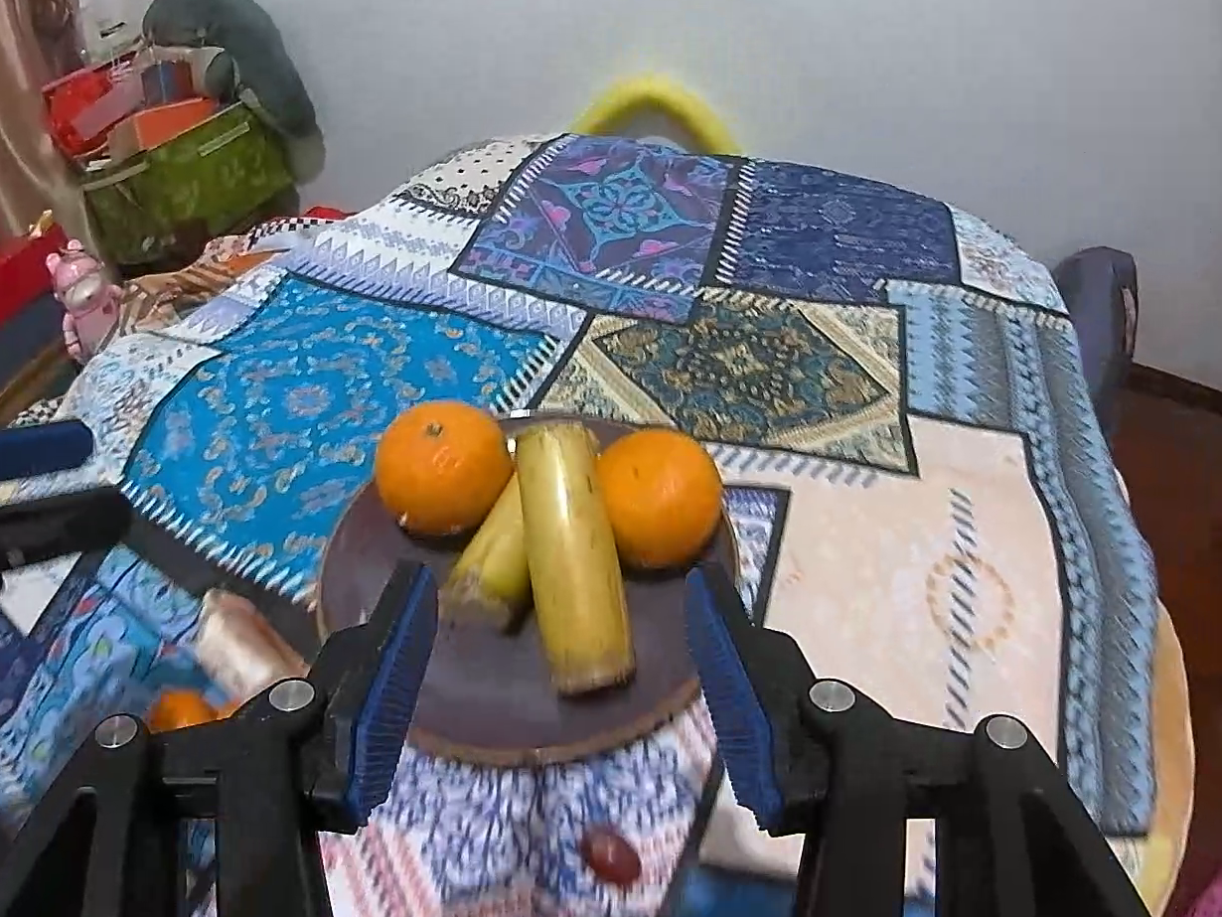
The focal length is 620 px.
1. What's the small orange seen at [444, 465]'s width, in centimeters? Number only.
6.4
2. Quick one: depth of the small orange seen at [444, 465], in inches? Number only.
11.0
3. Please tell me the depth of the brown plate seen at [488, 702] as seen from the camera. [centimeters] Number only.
23.8
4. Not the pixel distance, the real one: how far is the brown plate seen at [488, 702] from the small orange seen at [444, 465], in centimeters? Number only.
10.8
